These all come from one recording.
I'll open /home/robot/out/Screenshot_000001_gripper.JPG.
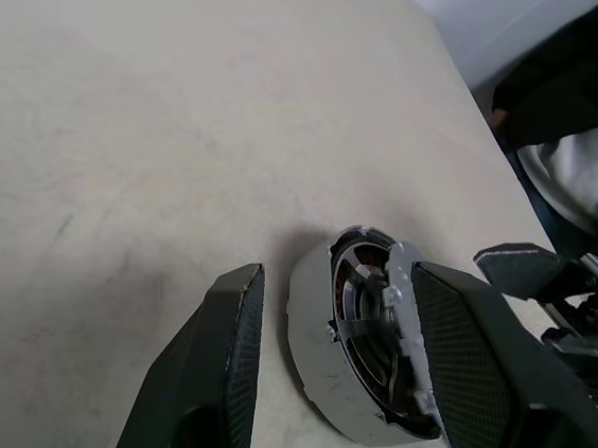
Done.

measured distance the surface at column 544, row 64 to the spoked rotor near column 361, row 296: 97.0 centimeters
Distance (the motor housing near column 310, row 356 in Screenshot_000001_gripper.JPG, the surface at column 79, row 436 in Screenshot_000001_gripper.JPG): 7.6 centimeters
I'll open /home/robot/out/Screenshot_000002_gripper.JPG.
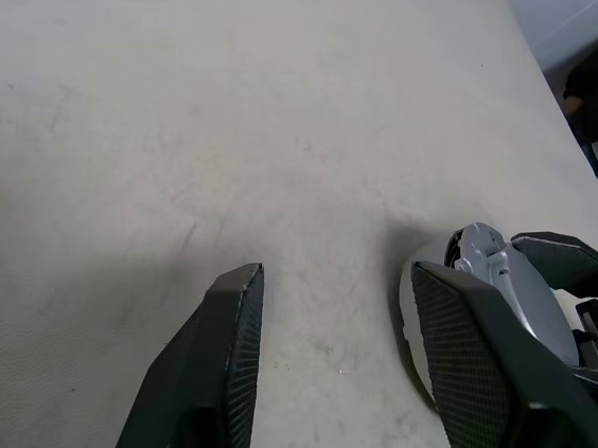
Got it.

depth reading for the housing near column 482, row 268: 15.8 centimeters
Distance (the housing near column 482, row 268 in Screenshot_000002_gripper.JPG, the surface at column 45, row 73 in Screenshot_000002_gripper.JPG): 16.7 centimeters
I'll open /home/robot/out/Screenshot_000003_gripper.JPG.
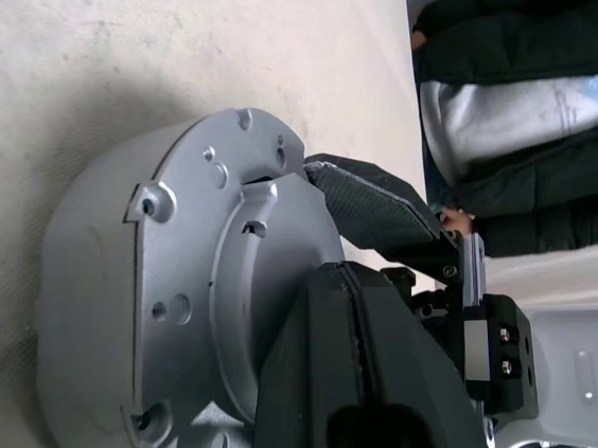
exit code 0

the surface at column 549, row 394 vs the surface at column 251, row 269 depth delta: 8.6 centimeters
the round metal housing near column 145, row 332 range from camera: 6.3 centimeters
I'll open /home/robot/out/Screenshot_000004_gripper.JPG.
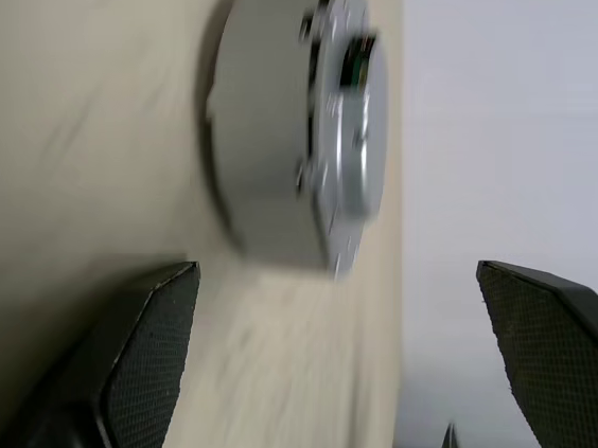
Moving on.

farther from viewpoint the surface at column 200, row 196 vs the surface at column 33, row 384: the surface at column 200, row 196
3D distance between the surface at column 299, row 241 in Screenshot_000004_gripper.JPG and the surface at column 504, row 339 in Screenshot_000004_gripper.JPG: 5.6 centimeters
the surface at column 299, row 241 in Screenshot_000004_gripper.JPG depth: 11.8 centimeters
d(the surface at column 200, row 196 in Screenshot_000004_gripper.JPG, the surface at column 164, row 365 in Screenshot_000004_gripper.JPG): 5.0 centimeters
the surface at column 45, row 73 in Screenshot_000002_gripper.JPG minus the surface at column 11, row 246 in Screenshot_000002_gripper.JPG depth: 2.9 centimeters
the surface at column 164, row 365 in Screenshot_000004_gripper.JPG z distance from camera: 7.7 centimeters
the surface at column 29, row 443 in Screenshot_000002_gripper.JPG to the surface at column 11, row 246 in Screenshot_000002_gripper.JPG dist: 4.7 centimeters
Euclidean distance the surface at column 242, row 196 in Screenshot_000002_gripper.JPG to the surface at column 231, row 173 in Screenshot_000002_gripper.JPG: 1.0 centimeters
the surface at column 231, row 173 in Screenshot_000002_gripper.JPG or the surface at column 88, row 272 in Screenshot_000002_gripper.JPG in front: the surface at column 88, row 272 in Screenshot_000002_gripper.JPG
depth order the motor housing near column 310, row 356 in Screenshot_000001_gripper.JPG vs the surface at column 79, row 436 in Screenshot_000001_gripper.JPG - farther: the motor housing near column 310, row 356 in Screenshot_000001_gripper.JPG
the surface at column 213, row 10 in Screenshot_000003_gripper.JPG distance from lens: 15.3 centimeters
